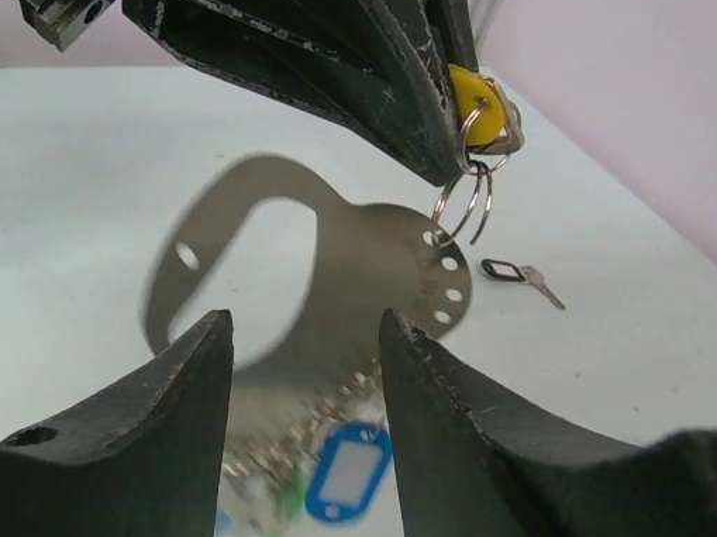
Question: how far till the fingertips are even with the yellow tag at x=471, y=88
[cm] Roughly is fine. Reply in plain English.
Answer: Counting only the direction the gripper points, the yellow tag at x=471, y=88 is ahead of the jaw tips by 3 cm.

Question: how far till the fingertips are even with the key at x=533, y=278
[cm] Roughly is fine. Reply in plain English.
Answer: Counting only the direction the gripper points, the key at x=533, y=278 is ahead of the jaw tips by 25 cm.

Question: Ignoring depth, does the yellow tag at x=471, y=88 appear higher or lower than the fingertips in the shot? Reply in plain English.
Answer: The yellow tag at x=471, y=88 is higher in the shot.

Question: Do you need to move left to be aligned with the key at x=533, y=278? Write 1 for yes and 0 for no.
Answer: 0

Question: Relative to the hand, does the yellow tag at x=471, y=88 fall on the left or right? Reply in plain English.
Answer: To reach the yellow tag at x=471, y=88, the hand has to go right.

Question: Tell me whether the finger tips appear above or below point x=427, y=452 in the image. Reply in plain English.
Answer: The finger tips appear above point x=427, y=452 in the image.

